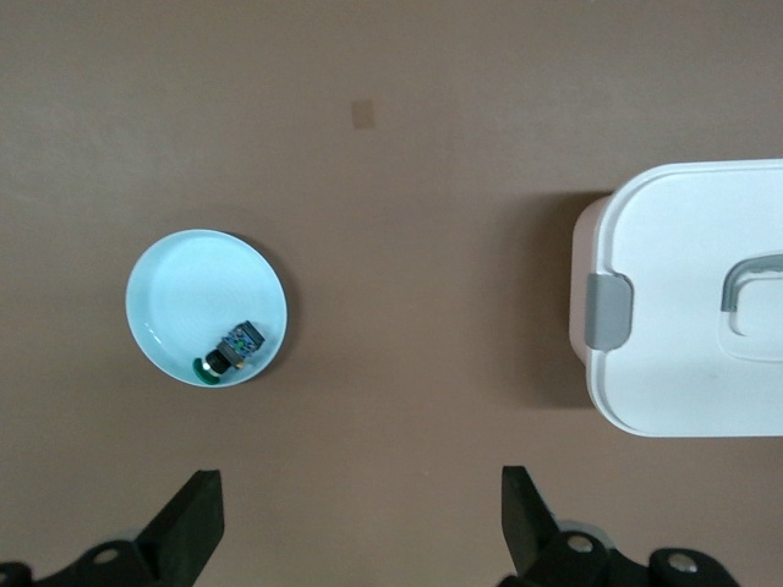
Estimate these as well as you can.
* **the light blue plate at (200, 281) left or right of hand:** Left
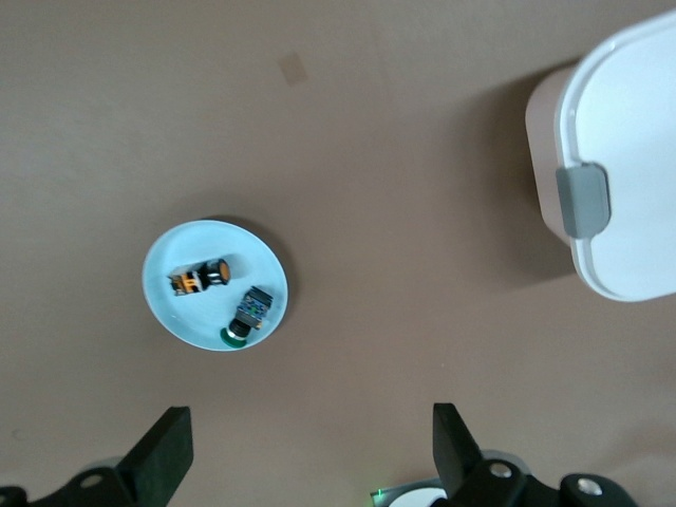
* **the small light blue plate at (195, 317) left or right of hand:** Left
